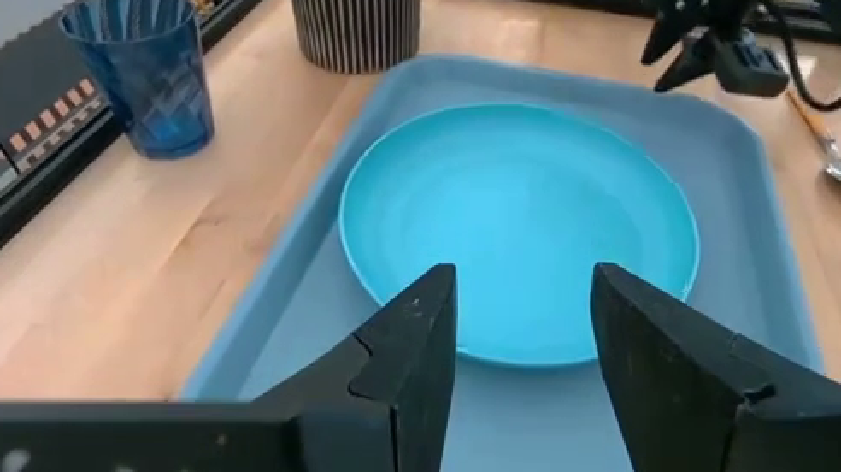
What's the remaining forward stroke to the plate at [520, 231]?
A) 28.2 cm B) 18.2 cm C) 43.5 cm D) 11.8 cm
A) 28.2 cm

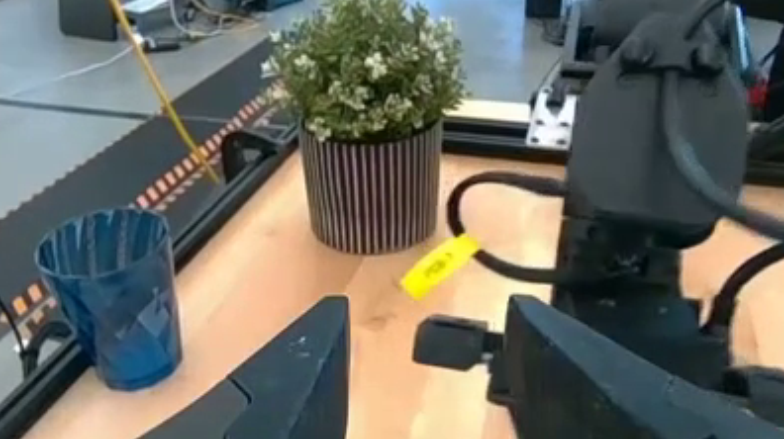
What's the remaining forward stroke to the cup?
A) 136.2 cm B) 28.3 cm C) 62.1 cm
B) 28.3 cm

